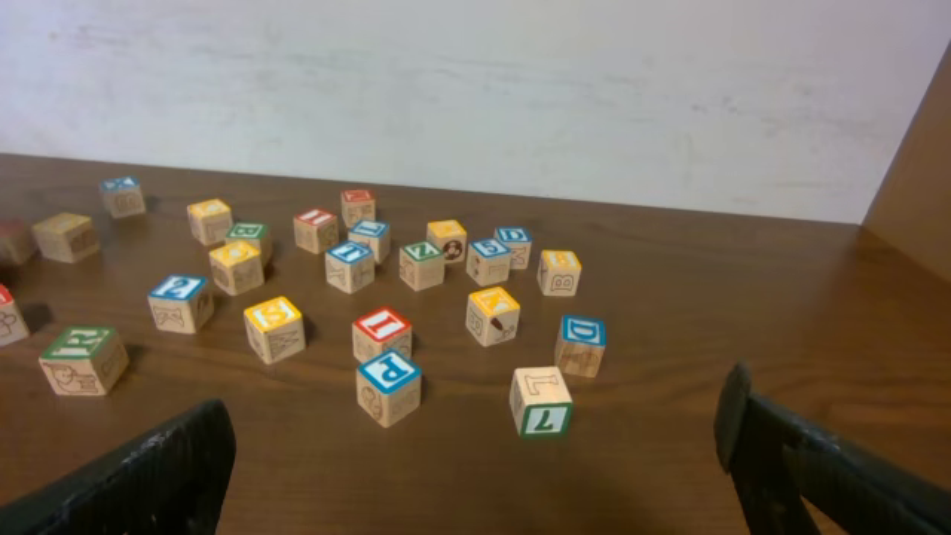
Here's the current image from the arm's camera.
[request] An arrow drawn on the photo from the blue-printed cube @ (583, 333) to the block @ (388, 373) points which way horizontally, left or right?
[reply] left
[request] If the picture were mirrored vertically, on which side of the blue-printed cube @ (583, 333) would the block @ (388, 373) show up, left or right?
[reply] left
